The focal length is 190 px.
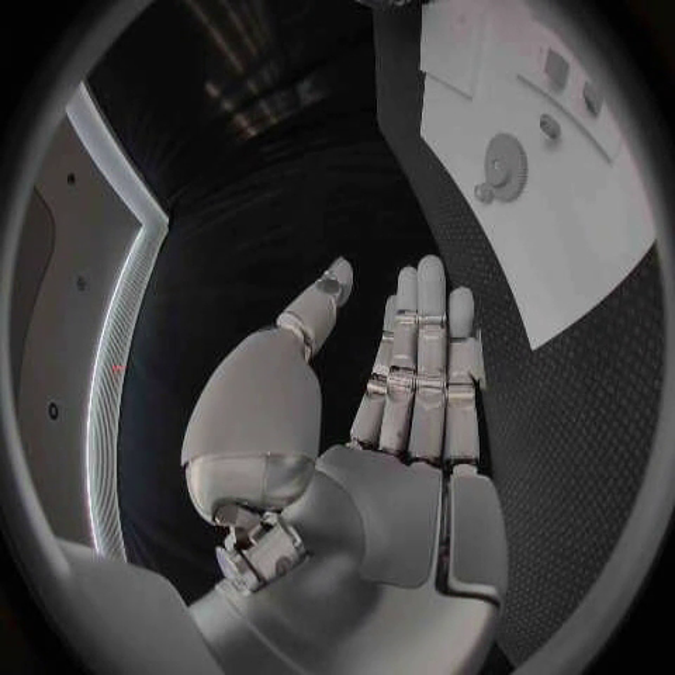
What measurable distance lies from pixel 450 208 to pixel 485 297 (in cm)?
14.0

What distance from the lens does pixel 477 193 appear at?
16.5cm

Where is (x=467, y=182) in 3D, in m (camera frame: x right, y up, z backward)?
(0.182, 0.176, -0.201)

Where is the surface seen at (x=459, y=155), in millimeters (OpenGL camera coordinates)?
(174, 211, -198)

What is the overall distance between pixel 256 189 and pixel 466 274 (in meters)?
0.849

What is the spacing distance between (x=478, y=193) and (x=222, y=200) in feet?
3.146

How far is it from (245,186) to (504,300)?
0.977 m

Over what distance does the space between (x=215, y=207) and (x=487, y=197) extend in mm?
978

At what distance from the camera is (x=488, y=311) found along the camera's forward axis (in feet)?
0.742

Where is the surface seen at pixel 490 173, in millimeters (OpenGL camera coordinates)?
(162, 141, -139)

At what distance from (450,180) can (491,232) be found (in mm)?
116

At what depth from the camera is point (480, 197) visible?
164mm

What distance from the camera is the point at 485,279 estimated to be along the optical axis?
22.0cm

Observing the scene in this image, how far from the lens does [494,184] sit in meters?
0.138

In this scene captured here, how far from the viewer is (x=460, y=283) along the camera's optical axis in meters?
0.288

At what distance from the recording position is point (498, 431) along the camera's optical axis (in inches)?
8.58

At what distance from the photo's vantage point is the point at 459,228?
0.262 m

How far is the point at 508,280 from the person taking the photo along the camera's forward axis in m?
0.169
